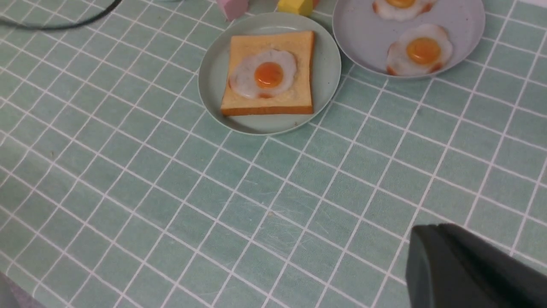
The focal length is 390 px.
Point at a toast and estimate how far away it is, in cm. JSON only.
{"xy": [291, 103], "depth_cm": 47.2}
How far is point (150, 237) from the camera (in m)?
0.460
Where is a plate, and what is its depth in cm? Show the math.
Pixel: (270, 22)
Edge pixels: (198, 73), (340, 73)
Span in pixels = 340 - 198 = 142 px
Actual span ≈ 19.1 cm
Depth = focal length * actual span / span in pixels = 390 * 19.1 / 142 = 52.5 cm
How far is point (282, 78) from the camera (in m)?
0.484
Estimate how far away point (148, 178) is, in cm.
49.4
